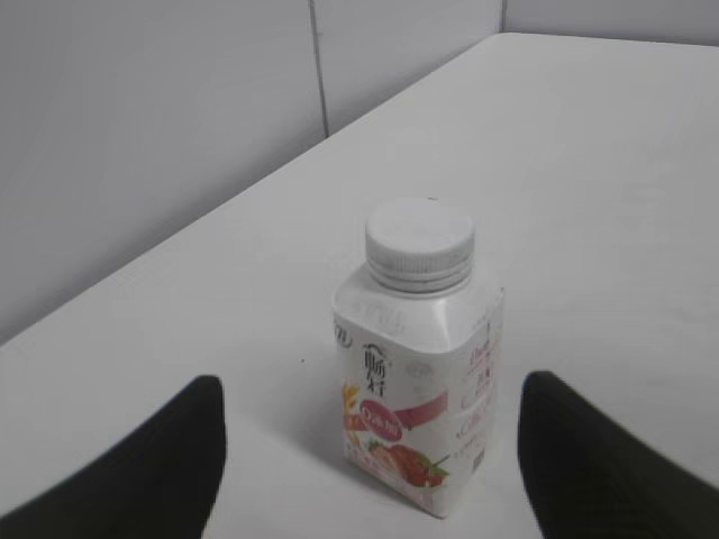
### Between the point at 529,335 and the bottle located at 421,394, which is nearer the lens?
Should be the bottle located at 421,394.

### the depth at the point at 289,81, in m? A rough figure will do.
Looks like 0.53 m.

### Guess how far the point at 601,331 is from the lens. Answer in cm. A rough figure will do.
That's 31 cm.

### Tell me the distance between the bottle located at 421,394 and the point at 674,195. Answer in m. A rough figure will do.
Close to 0.33 m.

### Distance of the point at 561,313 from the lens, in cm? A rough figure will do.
Looks like 33 cm.

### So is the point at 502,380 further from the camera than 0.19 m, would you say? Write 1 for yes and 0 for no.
1

